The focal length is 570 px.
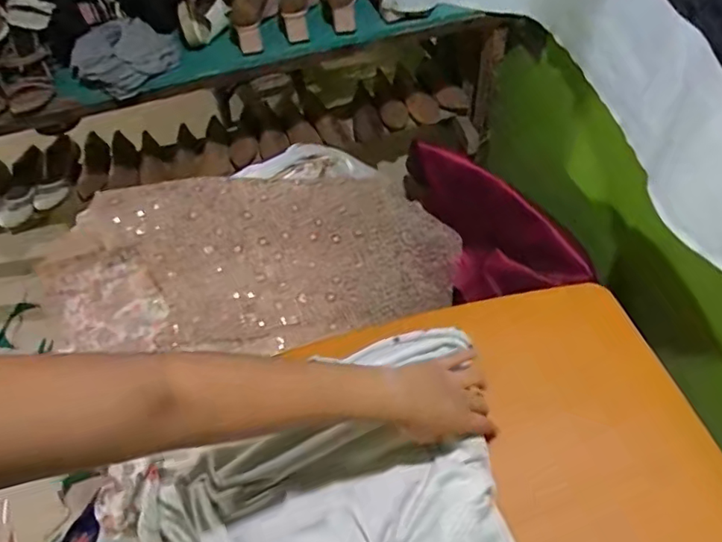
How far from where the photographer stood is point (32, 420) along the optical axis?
29.9cm

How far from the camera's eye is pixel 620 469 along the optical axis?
71.1cm

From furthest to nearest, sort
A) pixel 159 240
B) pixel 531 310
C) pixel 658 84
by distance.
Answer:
pixel 658 84, pixel 159 240, pixel 531 310

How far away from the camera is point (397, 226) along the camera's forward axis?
41.97 inches

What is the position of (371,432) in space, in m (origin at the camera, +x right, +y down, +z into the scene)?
(0.011, 0.158, 0.562)

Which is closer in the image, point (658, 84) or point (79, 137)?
point (658, 84)

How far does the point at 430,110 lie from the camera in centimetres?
169.5

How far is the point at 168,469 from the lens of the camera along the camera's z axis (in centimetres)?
84.7

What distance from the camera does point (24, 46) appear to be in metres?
1.216

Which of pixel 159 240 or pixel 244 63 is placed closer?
pixel 159 240

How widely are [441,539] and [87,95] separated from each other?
1120 millimetres

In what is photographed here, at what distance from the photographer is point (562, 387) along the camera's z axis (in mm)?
731

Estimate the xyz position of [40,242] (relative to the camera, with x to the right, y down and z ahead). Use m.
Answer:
(-1.010, -0.091, 1.806)

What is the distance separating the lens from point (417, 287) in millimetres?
1044

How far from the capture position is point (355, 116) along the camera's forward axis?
1681 mm

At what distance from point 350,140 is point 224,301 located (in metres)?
0.983

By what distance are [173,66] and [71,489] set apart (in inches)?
38.43

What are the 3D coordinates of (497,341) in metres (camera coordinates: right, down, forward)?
(0.169, 0.088, 0.714)

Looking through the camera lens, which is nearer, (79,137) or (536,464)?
(536,464)

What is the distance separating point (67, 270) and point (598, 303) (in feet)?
2.499

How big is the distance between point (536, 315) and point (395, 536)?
0.315 meters

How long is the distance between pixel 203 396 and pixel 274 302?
1.491ft

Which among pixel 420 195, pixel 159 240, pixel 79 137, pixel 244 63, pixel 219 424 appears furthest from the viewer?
pixel 420 195
